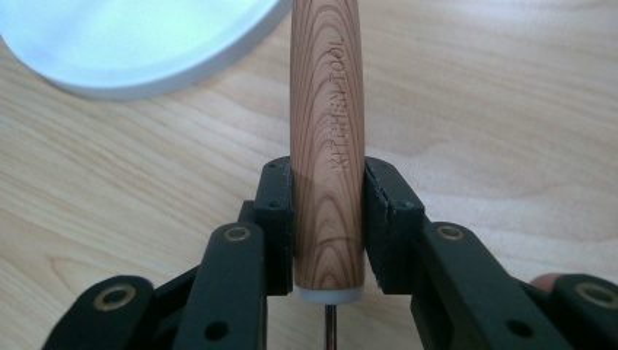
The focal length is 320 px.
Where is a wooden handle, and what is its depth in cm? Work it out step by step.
Position in the image: (327, 123)
Endpoints: (292, 145), (363, 145)
Size in pixels = 363 - 292 = 71 px
True size ≈ 2.1 cm
Depth = focal length · true size / size in pixels = 320 · 2.1 / 71 = 9.5 cm
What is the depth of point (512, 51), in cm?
15.4
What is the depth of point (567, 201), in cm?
13.3
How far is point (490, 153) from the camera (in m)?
0.142
